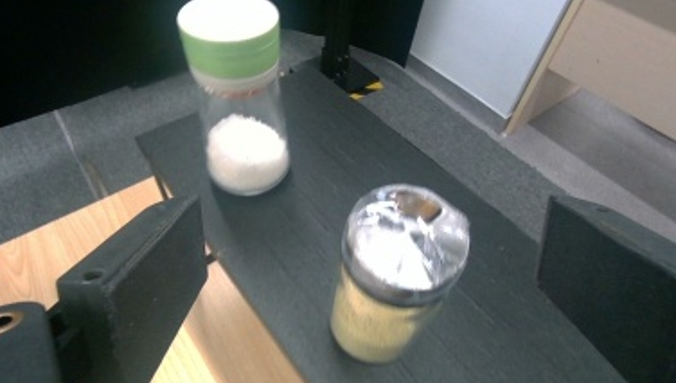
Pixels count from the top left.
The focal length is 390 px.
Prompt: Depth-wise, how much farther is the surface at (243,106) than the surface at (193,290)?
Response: 0.189 meters

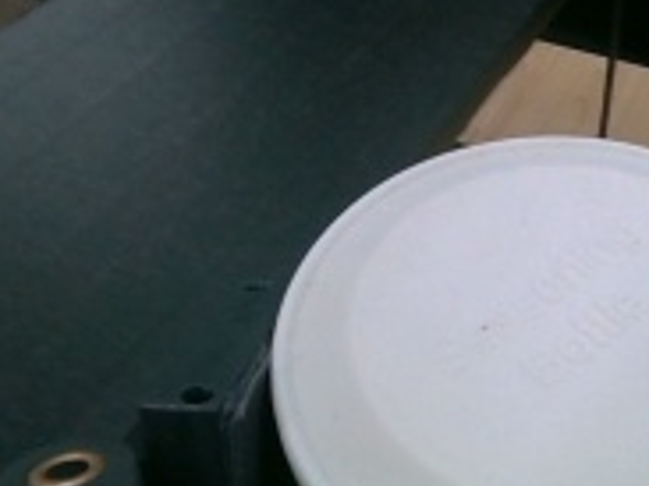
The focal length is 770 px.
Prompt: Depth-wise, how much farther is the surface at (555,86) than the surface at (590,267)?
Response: 0.675 meters

